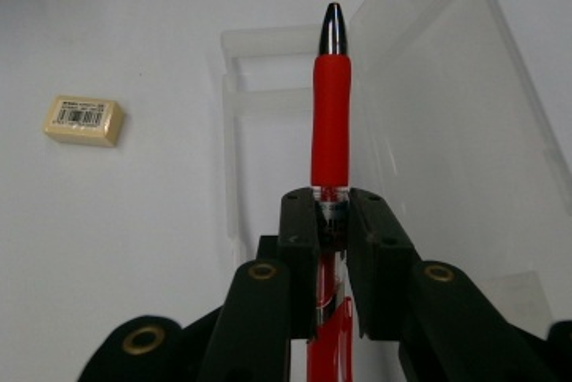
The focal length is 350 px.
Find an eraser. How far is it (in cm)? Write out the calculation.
Pixel: (83, 120)
Endpoints: (81, 144), (85, 98)
Size in the image = sqrt((85 - 81)^2 + (144 - 98)^2) = 46 px
Real size ≈ 2.4 cm
Depth = focal length * real size / size in the image = 350 * 2.4 / 46 = 18.3 cm
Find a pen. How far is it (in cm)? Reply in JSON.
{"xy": [329, 347], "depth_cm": 8.8}
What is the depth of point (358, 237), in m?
0.08
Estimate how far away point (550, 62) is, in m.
0.21
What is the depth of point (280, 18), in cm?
21.4
